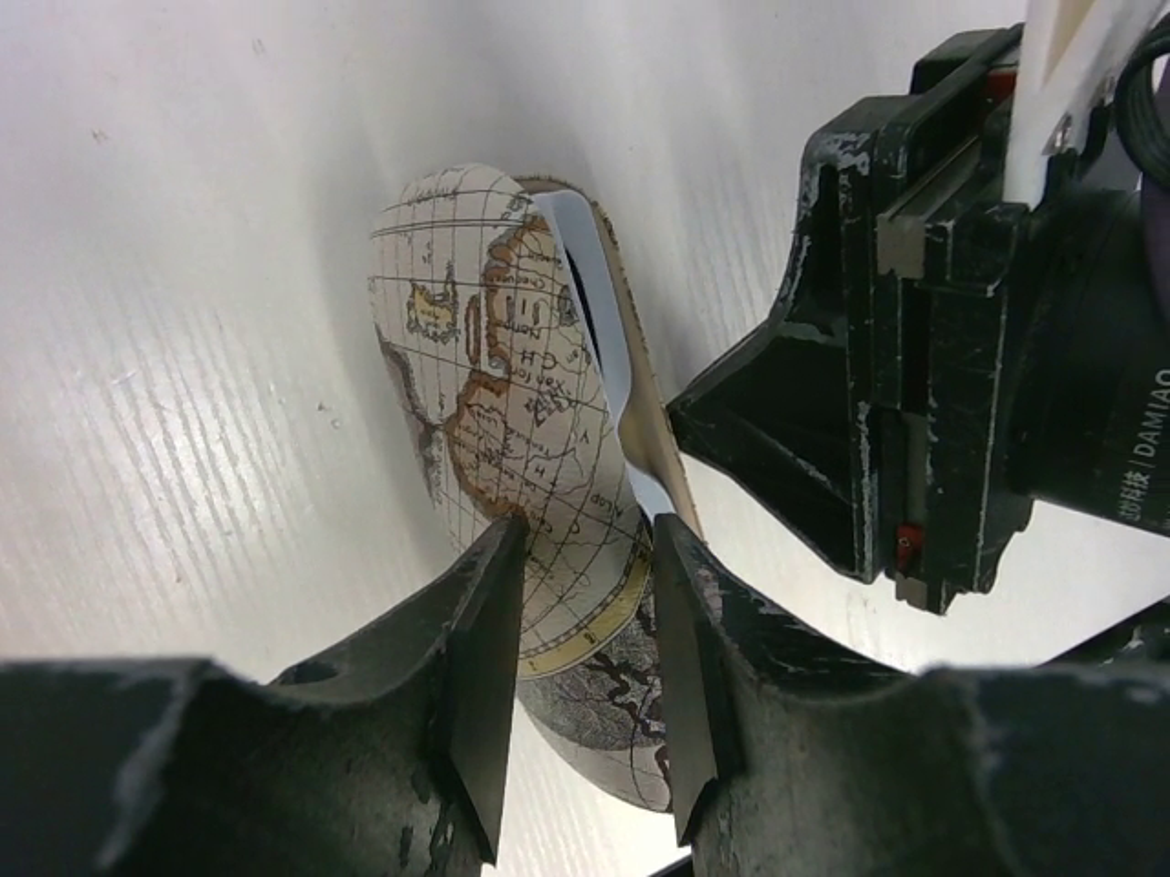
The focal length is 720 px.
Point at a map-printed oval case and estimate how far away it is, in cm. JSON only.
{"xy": [489, 346], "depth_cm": 13.0}
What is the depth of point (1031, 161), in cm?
9.7
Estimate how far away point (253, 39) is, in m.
0.173
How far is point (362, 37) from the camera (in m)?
0.180
